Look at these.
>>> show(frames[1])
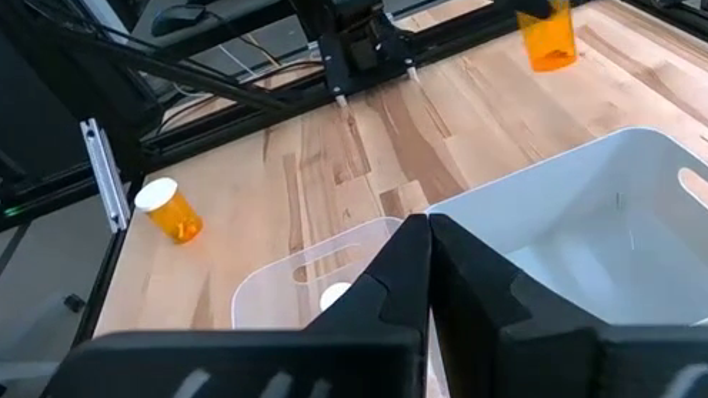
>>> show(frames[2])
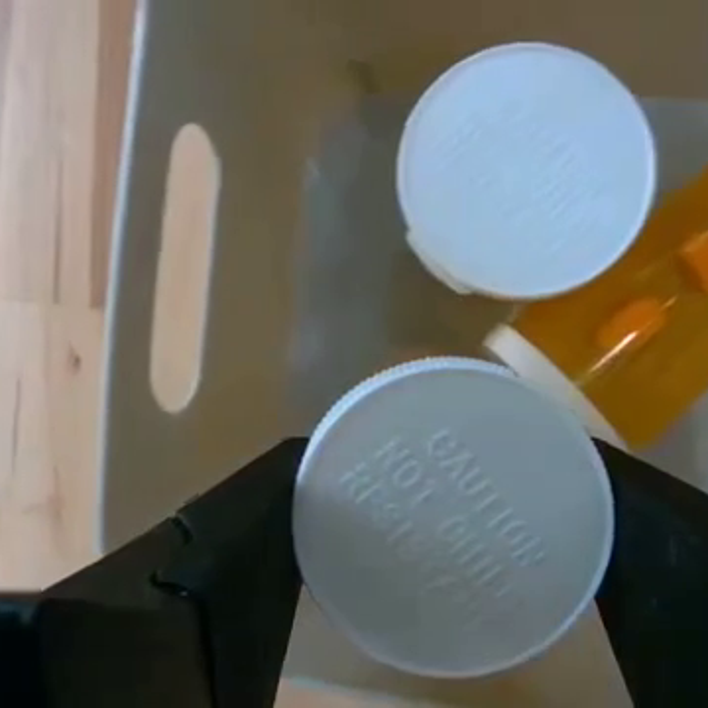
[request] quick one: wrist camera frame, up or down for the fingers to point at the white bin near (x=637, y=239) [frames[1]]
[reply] down
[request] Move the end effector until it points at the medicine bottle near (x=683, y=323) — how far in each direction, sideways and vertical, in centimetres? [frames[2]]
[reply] right: 5.3 cm, then up: 1.6 cm
